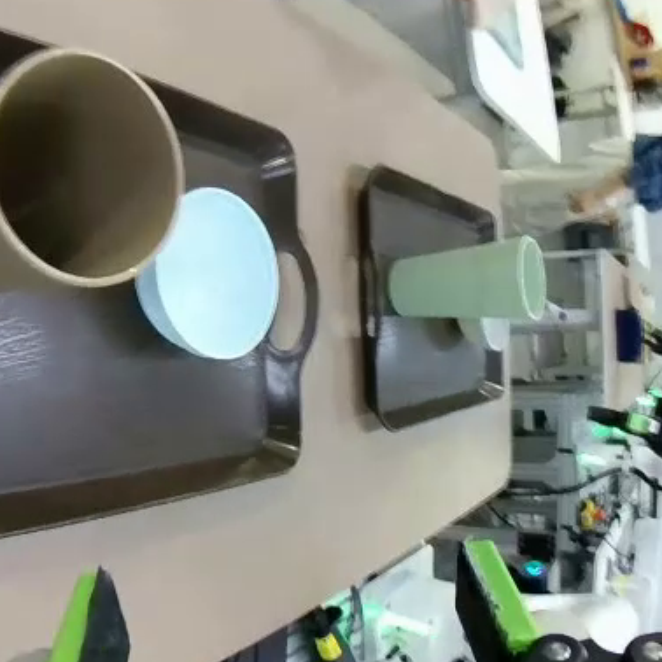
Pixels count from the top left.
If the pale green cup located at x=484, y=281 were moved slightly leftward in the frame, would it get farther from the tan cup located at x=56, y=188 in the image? no
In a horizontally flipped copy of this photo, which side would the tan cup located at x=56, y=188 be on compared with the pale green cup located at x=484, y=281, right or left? right
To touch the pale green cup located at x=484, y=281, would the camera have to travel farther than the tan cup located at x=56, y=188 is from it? yes
